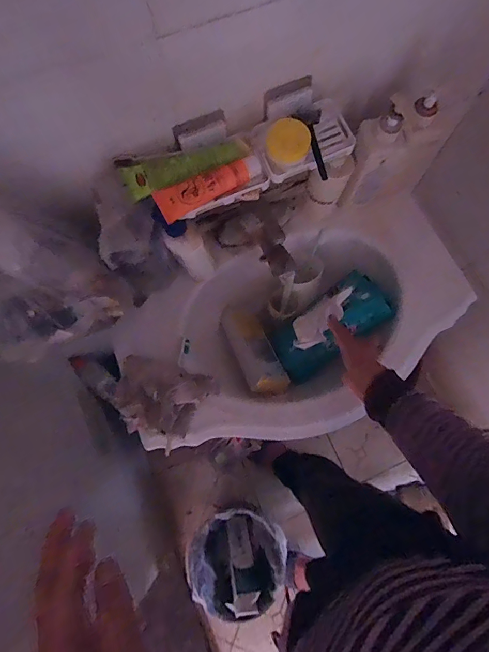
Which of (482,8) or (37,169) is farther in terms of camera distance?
(482,8)

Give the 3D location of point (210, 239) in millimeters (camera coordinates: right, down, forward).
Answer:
(-61, -158, 697)

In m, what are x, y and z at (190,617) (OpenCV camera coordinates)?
(-0.159, 0.859, 1.262)

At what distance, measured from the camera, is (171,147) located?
1.620ft

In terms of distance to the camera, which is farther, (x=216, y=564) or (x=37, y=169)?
(x=216, y=564)

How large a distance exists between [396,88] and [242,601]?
1170mm

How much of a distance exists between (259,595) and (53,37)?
1212mm

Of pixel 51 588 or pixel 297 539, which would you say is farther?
pixel 297 539

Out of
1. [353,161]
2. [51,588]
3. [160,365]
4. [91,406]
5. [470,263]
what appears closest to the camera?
[51,588]

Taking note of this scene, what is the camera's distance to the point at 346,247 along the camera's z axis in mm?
704

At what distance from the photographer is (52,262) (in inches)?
18.32

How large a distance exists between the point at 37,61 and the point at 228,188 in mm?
245

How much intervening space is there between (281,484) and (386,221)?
945 millimetres

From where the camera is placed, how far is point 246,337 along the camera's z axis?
2.450 feet

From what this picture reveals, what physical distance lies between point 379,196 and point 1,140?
1.830 feet

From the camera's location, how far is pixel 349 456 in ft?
4.446

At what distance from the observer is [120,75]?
1.455 ft

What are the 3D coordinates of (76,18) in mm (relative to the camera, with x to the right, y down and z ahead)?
(-182, -334, 402)

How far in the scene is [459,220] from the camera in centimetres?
84.0

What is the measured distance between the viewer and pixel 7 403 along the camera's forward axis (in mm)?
772

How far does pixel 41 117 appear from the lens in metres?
0.425

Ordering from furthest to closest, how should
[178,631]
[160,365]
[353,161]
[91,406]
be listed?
1. [178,631]
2. [91,406]
3. [160,365]
4. [353,161]

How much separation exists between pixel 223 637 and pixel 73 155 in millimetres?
1385
